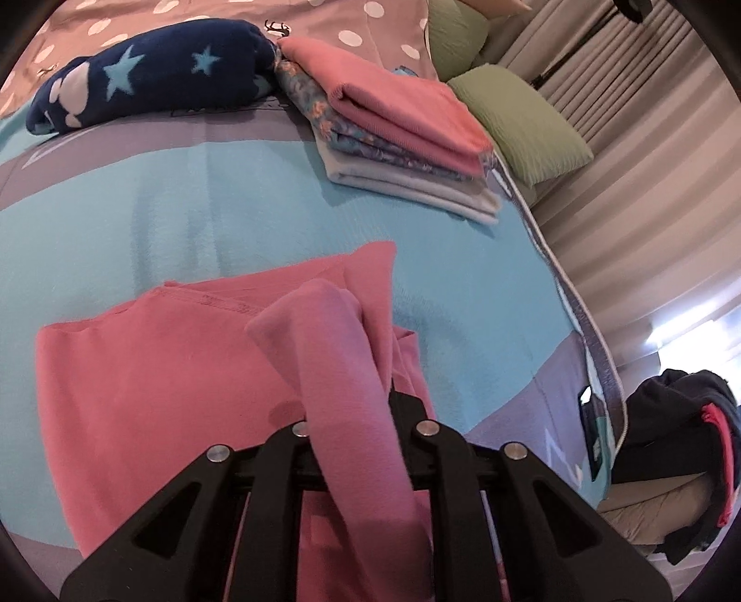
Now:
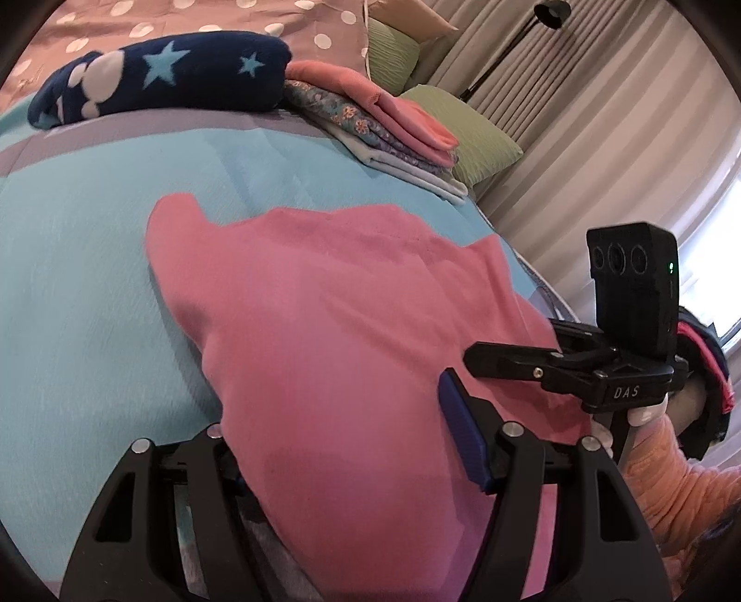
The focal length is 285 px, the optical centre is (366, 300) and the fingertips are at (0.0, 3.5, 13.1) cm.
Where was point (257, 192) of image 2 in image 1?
[155, 255]
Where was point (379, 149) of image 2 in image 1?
[361, 157]
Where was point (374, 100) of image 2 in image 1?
[337, 95]
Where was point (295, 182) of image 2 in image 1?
[206, 232]
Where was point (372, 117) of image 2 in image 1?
[342, 117]
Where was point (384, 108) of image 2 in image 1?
[361, 104]
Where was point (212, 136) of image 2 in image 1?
[147, 165]
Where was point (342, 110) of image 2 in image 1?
[312, 107]
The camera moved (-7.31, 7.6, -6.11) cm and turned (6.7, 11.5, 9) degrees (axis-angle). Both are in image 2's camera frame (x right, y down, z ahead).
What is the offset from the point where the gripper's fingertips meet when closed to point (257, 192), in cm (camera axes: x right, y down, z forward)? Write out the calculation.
In image 1: (155, 255)
Lens distortion: too large to triangulate
Depth ≈ 15.9 cm
Right of the camera ≈ -6.8 cm
Down from the camera ≈ -6.8 cm
From the fingertips = (right, down, depth) - fingertips = (-6.8, -6.8, 15.9) - (0.0, 3.5, 13.1) = (-6.8, -10.3, 2.8) cm
Would the fingertips close on that exact spot? no
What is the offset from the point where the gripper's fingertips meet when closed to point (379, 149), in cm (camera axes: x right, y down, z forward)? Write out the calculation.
In image 1: (361, 157)
Lens distortion: noticeable, but triangulation still works here
Corrected for the turn = (361, 157) rotated by (-6.7, -11.5, -9) degrees = (285, 200)
Disparity in x = 285 - 379 = -94 px
Pixels from centre = 285 - 366 = -81 px
Depth = (focal length × move right - pixels from centre × move ahead) / disparity = (285 × (-7.31) - (-81) × (-6.11)) / (-94) = (-2083.35 - 494.91) / (-94) = -2578.26 / (-94) = 27.4 cm
Right of the camera ≈ 1.4 cm
Down from the camera ≈ -16.2 cm
From the fingertips = (right, down, depth) - fingertips = (1.4, -16.2, 27.4) - (0.0, 3.5, 13.1) = (1.4, -19.7, 14.3) cm
Would the fingertips close on that exact spot? no
